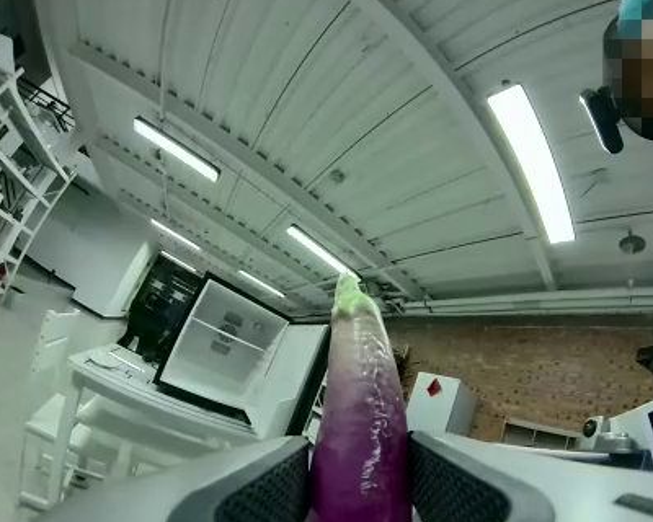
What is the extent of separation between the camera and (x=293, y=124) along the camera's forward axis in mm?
2247

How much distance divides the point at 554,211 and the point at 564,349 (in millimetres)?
1615

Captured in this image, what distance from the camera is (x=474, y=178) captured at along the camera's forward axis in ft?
6.09

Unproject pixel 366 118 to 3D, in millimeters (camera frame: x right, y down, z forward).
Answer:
(289, -1149, 1900)

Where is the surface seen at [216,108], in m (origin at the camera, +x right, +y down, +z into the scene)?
(-1.124, -1.581, 2.368)

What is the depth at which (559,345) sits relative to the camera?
1822 millimetres

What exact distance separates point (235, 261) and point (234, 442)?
507.1 centimetres

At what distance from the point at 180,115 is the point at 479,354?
4.31m

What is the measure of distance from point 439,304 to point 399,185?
5.626 ft

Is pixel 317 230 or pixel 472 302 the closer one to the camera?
pixel 472 302

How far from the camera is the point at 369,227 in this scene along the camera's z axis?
304.8 centimetres

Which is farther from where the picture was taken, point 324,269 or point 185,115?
point 324,269

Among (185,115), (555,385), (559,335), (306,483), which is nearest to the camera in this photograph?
(306,483)

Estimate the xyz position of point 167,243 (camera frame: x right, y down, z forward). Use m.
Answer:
(-3.424, -0.483, 5.057)

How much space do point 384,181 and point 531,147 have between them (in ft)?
4.54

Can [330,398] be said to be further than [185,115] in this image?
No

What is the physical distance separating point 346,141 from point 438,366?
2.85m

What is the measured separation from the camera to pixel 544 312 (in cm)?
206.1

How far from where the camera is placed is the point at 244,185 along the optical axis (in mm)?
3349

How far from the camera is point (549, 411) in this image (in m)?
1.50

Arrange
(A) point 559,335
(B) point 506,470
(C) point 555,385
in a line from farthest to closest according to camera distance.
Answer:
(A) point 559,335, (C) point 555,385, (B) point 506,470

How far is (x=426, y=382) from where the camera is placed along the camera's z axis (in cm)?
219.2

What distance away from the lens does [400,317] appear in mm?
3972
